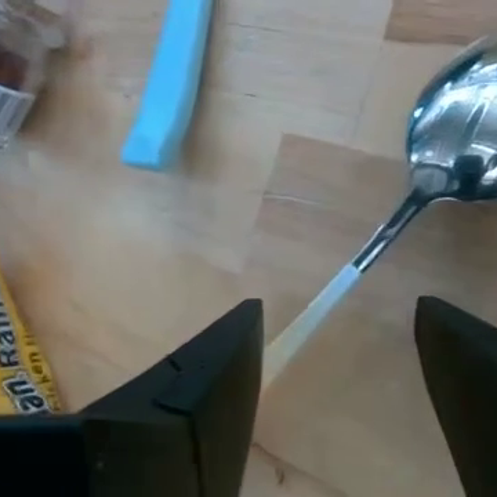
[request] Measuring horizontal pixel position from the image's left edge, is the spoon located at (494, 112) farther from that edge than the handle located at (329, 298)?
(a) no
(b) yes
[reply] b
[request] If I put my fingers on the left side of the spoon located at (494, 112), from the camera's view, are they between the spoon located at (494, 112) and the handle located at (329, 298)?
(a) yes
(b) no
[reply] a
